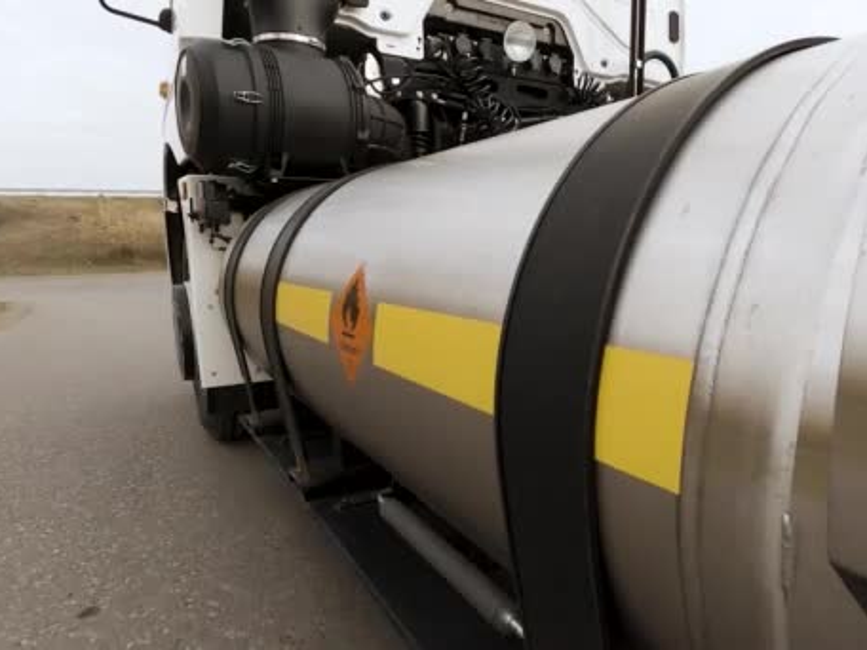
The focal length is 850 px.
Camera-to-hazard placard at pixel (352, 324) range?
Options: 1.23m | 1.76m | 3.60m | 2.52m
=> 1.76m
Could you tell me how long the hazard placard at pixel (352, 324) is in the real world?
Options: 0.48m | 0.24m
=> 0.24m
